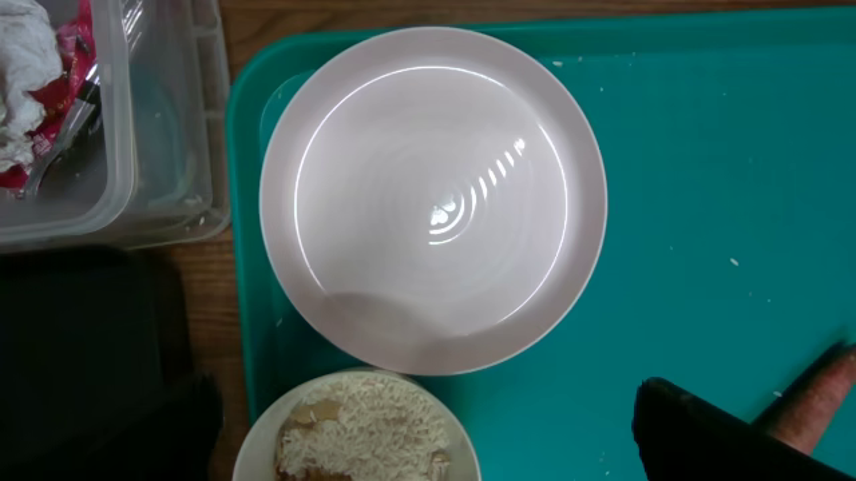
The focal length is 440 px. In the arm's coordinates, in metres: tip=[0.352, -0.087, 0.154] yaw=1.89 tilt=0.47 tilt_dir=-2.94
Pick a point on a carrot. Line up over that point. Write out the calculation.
Carrot: pixel (809, 406)
Going straight down, the gripper lands at: (411, 303)
Error right in the picture ~ 0.230 m
Error up in the picture ~ -0.059 m
Picture right, in the arm's axes = (cos(yaw), sin(yaw)) = (cos(1.89), sin(1.89)) = (-0.314, 0.949)
Picture up, in the arm's axes = (-sin(yaw), cos(yaw)) = (-0.949, -0.314)
Move = error right * picture right + error up * picture up = 0.230 * (-0.314, 0.949) + (-0.059) * (-0.949, -0.314) = (-0.016, 0.237) m
Target = tip + move = (0.352, -0.087) + (-0.016, 0.237) = (0.336, 0.150) m
Distance to move = sqrt((-0.016)**2 + 0.237**2) = 0.238 m
Already lined up (within 0.02 m)? 0.238 >= 0.02, so no
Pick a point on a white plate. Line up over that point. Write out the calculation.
White plate: pixel (435, 179)
Going straight down, the gripper lands at: (411, 303)
Error right in the picture ~ 0.013 m
Error up in the picture ~ 0.072 m
Picture right, in the arm's axes = (cos(yaw), sin(yaw)) = (cos(1.89), sin(1.89)) = (-0.314, 0.949)
Picture up, in the arm's axes = (-sin(yaw), cos(yaw)) = (-0.949, -0.314)
Move = error right * picture right + error up * picture up = 0.013 * (-0.314, 0.949) + 0.072 * (-0.949, -0.314) = (-0.072, -0.010) m
Target = tip + move = (0.352, -0.087) + (-0.072, -0.010) = (0.280, -0.097) m
Distance to move = sqrt((-0.072)**2 + (-0.010)**2) = 0.073 m
Already lined up (within 0.02 m)? 0.073 >= 0.02, so no
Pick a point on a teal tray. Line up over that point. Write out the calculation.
Teal tray: pixel (714, 92)
Going straight down, the gripper lands at: (411, 303)
Error right in the picture ~ 0.183 m
Error up in the picture ~ 0.127 m
Picture right, in the arm's axes = (cos(yaw), sin(yaw)) = (cos(1.89), sin(1.89)) = (-0.314, 0.949)
Picture up, in the arm's axes = (-sin(yaw), cos(yaw)) = (-0.949, -0.314)
Move = error right * picture right + error up * picture up = 0.183 * (-0.314, 0.949) + 0.127 * (-0.949, -0.314) = (-0.178, 0.134) m
Target = tip + move = (0.352, -0.087) + (-0.178, 0.134) = (0.174, 0.047) m
Distance to move = sqrt((-0.178)**2 + 0.134**2) = 0.223 m
Already lined up (within 0.02 m)? 0.223 >= 0.02, so no
